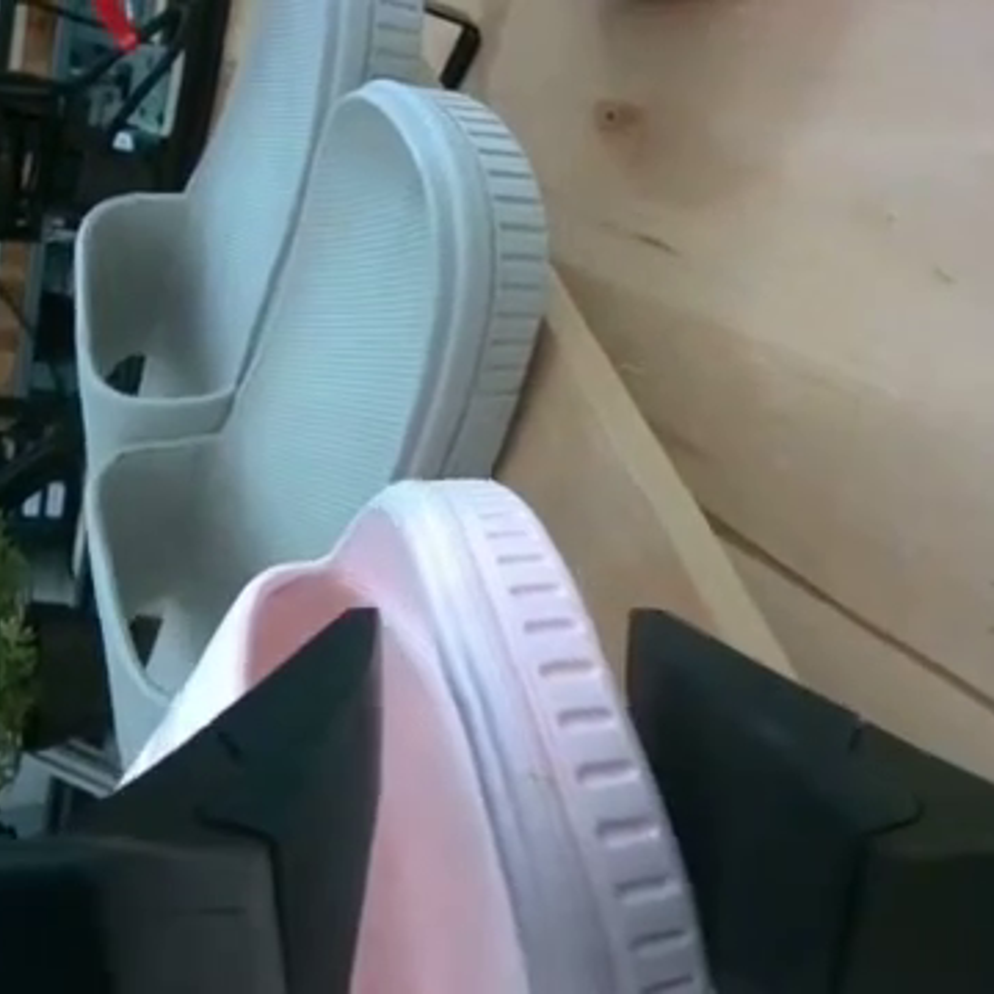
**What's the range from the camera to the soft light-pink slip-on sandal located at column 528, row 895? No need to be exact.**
Roughly 3 inches

